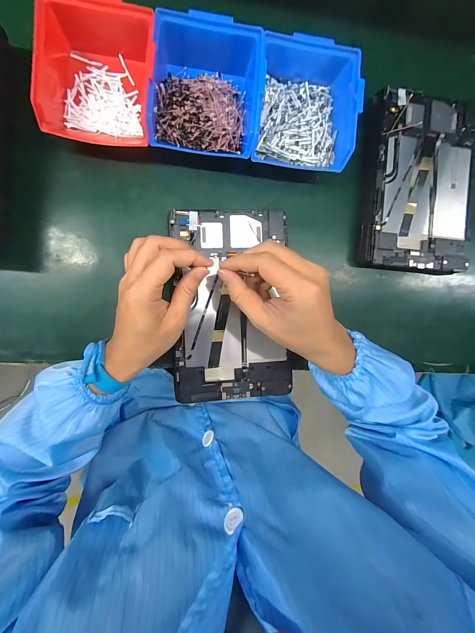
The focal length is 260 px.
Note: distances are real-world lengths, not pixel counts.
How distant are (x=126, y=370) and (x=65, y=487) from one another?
0.626ft

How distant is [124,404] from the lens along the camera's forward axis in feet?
1.501

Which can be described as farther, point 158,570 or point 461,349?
point 461,349

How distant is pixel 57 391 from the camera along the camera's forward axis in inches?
9.98

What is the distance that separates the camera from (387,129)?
1.149ft

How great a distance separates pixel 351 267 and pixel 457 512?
27.7 centimetres

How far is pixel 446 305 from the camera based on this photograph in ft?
1.384

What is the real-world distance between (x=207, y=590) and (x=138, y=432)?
24.8 centimetres

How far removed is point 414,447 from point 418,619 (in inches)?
5.91

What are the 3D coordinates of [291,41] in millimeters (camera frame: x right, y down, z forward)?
(61, -317, 276)

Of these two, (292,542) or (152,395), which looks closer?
(292,542)

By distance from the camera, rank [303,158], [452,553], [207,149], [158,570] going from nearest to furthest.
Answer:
[158,570], [452,553], [207,149], [303,158]

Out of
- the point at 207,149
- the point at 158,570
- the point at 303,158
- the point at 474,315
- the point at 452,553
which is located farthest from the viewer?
the point at 474,315

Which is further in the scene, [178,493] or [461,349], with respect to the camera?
[461,349]

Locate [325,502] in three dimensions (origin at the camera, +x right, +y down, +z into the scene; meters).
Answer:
(0.083, 0.177, 0.280)

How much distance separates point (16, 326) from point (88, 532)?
0.780 ft

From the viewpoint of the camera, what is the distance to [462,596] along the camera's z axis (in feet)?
0.671

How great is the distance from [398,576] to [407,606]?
15mm

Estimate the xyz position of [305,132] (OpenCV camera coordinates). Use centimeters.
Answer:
(8.7, -24.5, 33.0)

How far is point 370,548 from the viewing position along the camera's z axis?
245 mm

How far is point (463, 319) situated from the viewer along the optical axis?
433 mm

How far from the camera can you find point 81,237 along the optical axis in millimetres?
312

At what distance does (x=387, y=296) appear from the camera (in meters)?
0.404
